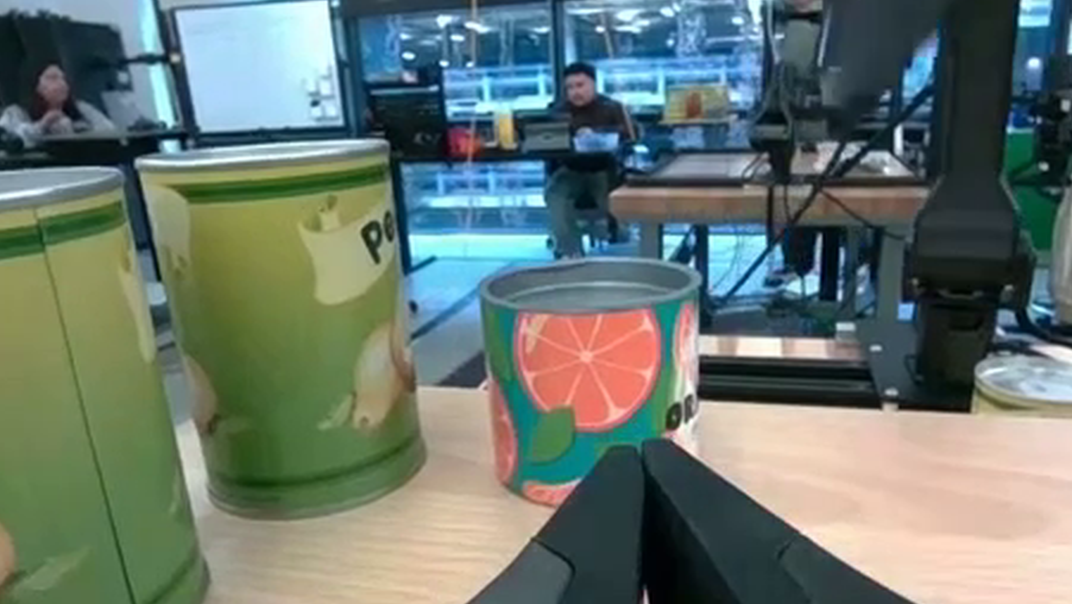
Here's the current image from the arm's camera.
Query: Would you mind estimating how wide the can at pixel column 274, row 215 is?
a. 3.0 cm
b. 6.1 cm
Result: b
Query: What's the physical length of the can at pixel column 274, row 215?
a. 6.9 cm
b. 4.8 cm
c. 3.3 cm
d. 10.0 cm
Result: d
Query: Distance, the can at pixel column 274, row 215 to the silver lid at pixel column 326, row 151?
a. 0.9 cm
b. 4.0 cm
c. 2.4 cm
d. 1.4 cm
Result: c
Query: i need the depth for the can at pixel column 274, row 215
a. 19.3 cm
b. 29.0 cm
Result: a
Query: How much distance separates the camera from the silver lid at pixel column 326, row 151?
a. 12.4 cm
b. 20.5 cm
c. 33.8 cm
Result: b
